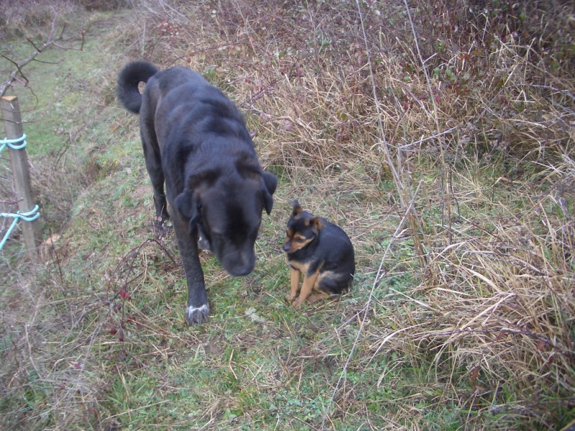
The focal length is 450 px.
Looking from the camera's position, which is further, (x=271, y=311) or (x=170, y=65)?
(x=170, y=65)

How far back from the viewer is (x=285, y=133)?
4957mm

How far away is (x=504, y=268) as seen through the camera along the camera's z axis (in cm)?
279

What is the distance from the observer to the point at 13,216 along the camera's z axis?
4.88 metres

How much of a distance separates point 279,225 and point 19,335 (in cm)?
226

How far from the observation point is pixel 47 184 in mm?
6234

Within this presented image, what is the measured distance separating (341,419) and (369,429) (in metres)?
0.17

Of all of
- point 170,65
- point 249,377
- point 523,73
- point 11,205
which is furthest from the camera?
point 170,65

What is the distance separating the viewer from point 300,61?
18.1 feet

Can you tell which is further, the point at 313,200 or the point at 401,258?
the point at 313,200

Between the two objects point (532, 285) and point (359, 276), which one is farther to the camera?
point (359, 276)

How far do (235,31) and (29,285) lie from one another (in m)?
4.98

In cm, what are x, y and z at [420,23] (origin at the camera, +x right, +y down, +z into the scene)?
(147, -211, 494)

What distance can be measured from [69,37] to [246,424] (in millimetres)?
11631

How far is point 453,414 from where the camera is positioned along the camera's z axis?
8.14 ft

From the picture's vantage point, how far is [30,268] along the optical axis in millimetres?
4535

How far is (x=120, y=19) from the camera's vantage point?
11945mm

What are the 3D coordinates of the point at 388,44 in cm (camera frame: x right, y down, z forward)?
(113, -191, 502)

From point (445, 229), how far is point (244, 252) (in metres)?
1.53

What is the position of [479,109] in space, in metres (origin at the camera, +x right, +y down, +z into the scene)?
(1.88, -1.04, 4.40)

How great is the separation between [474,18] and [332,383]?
4.10 metres

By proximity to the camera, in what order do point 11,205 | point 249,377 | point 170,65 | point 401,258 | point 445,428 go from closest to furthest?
1. point 445,428
2. point 249,377
3. point 401,258
4. point 11,205
5. point 170,65

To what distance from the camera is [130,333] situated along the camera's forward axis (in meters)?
3.31
